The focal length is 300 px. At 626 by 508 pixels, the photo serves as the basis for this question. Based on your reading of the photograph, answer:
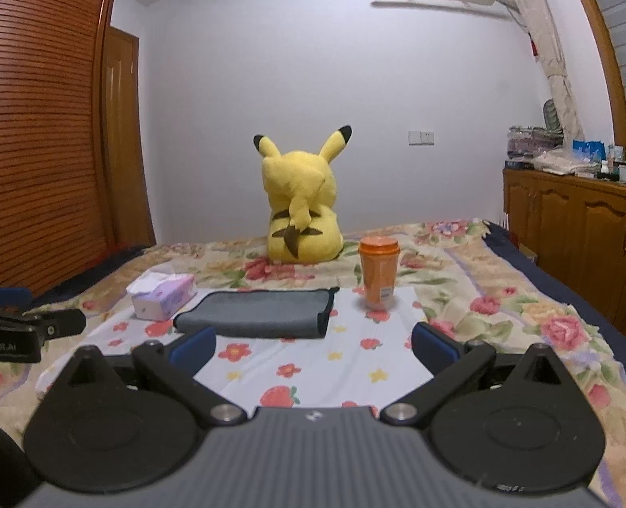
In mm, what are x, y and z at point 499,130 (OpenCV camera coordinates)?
(1247, -833, 1583)

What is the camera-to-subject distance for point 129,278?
84.7 cm

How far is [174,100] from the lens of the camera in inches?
70.39

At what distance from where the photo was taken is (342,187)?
1858 mm

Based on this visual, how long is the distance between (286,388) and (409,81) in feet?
6.21

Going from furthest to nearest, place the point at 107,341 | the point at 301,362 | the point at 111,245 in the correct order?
the point at 111,245
the point at 107,341
the point at 301,362

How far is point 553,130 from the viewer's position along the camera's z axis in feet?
4.11

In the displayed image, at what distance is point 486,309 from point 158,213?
7.255 ft

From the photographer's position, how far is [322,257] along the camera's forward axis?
91.5cm

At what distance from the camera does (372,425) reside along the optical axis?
52 mm

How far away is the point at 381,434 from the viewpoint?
0.05 m

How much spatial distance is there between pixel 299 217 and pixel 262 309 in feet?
1.16

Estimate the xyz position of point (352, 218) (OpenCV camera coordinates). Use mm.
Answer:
(253, -230, 1908)

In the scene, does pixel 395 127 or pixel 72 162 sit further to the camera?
pixel 395 127

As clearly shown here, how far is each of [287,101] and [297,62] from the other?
11.09 inches

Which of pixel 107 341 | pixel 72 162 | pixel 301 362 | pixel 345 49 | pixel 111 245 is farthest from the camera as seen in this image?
pixel 345 49

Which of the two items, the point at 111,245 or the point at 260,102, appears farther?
the point at 260,102

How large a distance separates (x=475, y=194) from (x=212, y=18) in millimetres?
2266

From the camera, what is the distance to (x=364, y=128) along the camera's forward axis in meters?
1.73

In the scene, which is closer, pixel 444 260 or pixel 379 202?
pixel 444 260

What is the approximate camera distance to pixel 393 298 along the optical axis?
0.61 m

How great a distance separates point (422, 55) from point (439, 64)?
12.5 cm

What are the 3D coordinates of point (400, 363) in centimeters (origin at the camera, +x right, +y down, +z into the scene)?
(12.9, 16.1, 40.3)
